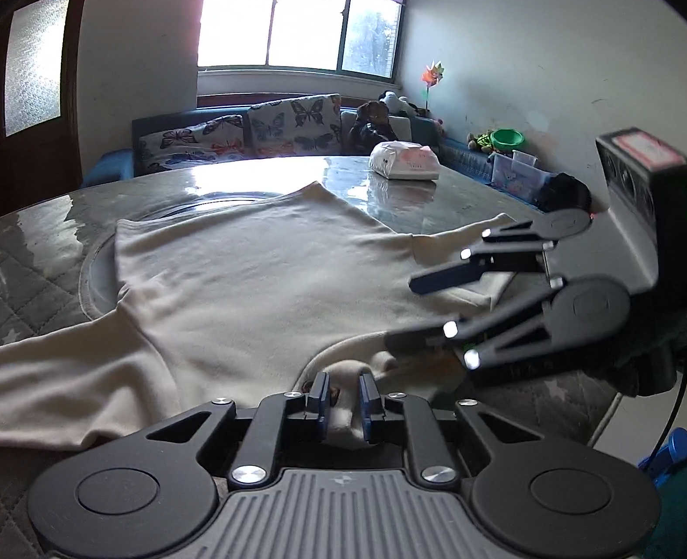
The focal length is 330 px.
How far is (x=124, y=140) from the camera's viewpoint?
1471 millimetres

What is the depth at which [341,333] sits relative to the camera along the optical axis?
20.9 centimetres

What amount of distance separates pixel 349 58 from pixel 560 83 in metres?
1.942

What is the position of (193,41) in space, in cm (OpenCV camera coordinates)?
(-90.0, -146.2, 141.7)

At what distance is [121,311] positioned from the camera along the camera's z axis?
18.0 cm

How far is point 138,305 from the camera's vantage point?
192 mm

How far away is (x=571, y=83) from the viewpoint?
4.950 ft

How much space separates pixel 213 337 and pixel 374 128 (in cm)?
197.3

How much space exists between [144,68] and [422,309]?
2.075 metres

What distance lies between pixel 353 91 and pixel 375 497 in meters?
3.237

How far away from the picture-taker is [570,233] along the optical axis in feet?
0.568

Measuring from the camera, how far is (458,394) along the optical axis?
0.179 meters

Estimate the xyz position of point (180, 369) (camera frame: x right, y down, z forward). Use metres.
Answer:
(-0.093, 0.049, 0.162)

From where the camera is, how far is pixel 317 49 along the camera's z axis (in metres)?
2.439

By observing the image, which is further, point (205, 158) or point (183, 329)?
point (205, 158)

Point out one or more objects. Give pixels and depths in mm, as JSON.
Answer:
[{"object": "glossy grey marble-look desk", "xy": [408, 191], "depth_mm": 536}]

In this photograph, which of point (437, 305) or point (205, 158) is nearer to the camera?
point (437, 305)
